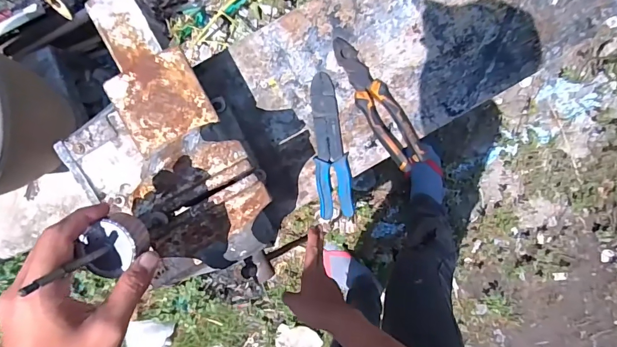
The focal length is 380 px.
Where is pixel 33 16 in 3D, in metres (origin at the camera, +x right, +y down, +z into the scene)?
(-0.745, -0.426, 1.058)

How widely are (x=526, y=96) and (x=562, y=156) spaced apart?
0.724ft

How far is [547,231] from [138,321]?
136.3cm

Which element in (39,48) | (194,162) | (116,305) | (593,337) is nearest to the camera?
(116,305)

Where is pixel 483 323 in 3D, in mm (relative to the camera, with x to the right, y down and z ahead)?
(571, 489, 1218)

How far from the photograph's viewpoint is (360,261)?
1.208m

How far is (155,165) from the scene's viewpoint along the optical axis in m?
0.460

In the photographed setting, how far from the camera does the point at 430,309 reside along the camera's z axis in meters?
0.637

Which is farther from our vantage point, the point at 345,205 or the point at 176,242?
the point at 345,205

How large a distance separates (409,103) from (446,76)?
0.074 m

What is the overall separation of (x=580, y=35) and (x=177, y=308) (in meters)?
1.260

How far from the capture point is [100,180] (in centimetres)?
63.0

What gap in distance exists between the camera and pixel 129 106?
51.0cm

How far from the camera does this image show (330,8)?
0.618 m

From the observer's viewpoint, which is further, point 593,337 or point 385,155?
point 593,337

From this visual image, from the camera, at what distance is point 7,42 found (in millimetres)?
1114

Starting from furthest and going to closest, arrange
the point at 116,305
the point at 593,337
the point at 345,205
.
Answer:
the point at 593,337 > the point at 345,205 > the point at 116,305

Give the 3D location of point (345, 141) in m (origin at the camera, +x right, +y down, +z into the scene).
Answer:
(0.061, -0.051, 0.622)

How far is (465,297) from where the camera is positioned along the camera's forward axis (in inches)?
47.74

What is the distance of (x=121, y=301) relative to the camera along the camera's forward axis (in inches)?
11.83

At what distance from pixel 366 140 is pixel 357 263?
0.659m

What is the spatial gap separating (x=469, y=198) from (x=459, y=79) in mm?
667

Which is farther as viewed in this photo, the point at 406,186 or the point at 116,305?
the point at 406,186
